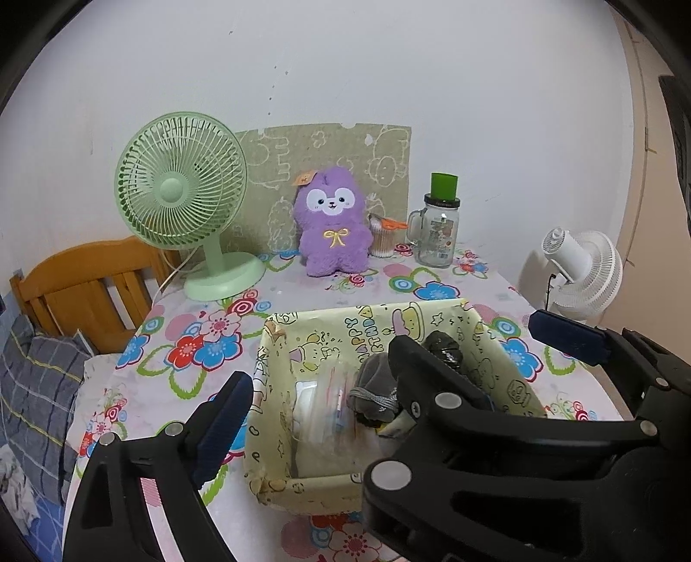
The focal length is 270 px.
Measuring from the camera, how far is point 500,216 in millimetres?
627

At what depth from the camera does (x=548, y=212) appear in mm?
634

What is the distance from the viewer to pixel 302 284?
0.471m

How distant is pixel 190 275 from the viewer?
0.470 metres

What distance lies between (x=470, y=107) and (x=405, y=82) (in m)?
0.173

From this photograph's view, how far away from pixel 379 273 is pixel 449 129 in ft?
1.274

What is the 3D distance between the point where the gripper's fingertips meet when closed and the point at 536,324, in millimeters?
116

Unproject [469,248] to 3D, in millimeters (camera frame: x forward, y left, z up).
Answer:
(615, -308, 136)

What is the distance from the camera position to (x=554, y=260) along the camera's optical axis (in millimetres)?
560

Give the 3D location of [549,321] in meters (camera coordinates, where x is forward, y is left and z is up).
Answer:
(0.121, -0.117, -0.011)

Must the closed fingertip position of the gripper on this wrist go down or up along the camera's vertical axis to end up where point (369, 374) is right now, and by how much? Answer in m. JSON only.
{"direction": "down", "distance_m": 0.021}

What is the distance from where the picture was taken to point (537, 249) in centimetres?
70.4

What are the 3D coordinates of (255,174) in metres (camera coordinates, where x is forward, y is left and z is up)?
(0.496, 0.199, 0.272)

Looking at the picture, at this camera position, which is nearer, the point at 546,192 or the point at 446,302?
the point at 446,302

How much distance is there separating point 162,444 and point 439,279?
48.6cm

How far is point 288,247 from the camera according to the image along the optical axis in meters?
0.599

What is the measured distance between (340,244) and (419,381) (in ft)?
1.361

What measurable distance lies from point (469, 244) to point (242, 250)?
23.07 inches

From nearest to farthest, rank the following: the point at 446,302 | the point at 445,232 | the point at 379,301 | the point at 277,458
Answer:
the point at 277,458 → the point at 446,302 → the point at 379,301 → the point at 445,232

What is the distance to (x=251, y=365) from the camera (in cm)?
31.2

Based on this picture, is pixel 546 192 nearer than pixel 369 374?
No

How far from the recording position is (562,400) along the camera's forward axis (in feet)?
0.770

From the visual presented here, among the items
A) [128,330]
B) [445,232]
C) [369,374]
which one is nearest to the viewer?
[369,374]

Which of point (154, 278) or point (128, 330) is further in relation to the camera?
point (128, 330)

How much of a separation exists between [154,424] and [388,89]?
0.699 meters

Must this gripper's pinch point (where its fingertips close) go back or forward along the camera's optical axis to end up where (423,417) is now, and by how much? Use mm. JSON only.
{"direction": "back", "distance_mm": 72}

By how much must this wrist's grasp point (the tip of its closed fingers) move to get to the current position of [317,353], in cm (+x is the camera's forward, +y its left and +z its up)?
(12.4, 2.9, -1.5)
